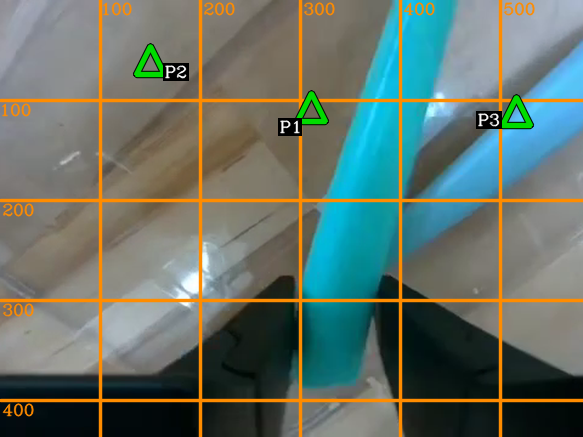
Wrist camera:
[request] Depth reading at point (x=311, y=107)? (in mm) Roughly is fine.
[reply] 104 mm
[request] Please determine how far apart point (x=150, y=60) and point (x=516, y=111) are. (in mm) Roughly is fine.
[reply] 92 mm
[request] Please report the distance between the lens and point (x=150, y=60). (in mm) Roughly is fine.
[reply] 100 mm
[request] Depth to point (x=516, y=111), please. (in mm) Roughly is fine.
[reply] 94 mm
